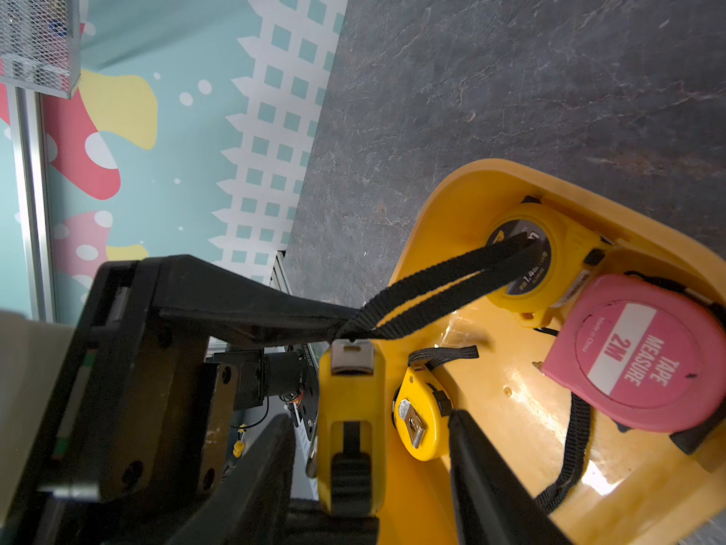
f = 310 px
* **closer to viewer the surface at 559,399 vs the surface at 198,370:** the surface at 198,370
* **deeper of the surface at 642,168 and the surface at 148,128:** the surface at 148,128
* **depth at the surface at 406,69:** 13.4in
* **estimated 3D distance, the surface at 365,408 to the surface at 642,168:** 7.1in
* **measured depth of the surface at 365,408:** 3.7in
